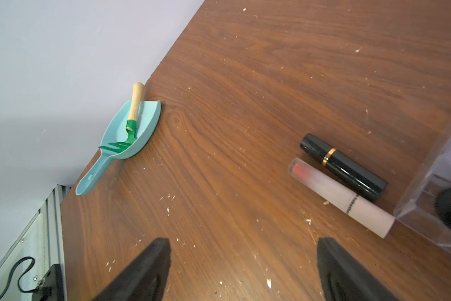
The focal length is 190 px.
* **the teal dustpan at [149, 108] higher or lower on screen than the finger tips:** higher
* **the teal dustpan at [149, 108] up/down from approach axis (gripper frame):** down by 0.043 m
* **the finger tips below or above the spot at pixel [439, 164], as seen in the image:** below
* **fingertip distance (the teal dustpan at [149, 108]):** 0.378 m
